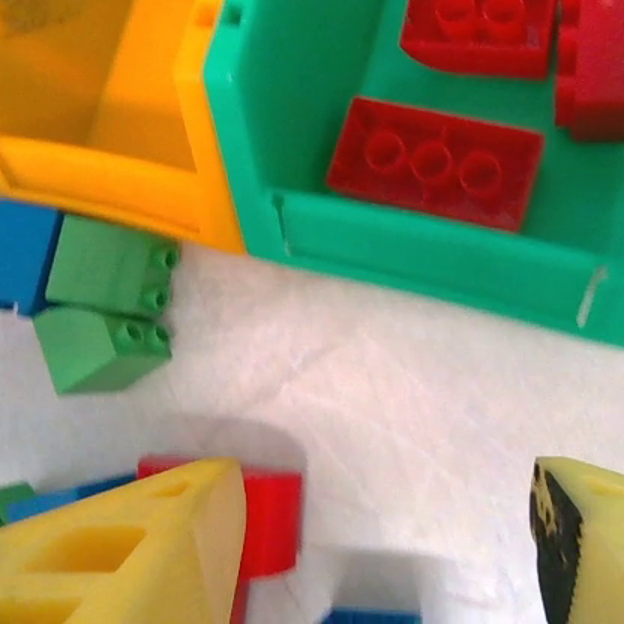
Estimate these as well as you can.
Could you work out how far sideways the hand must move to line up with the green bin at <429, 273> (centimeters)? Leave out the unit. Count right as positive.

1.3

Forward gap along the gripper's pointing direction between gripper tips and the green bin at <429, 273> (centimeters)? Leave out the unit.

8.4

